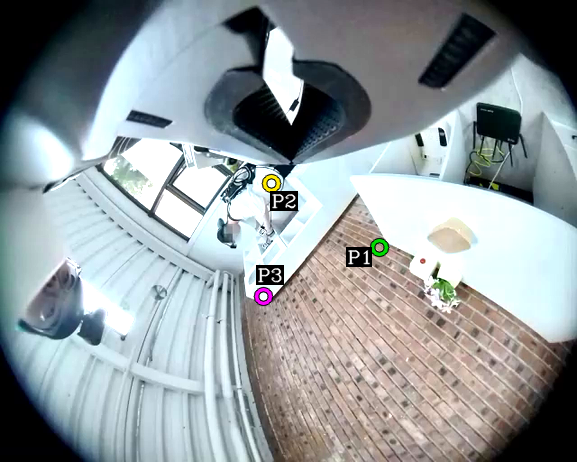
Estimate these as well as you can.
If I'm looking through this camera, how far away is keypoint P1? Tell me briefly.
It's 84.0 centimeters away.
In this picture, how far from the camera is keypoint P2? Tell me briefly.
I'd say 107.7 centimeters.
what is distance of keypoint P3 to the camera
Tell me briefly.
I'd say 123.5 centimeters.
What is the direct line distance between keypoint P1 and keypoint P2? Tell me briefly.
About 94.7 centimeters apart.
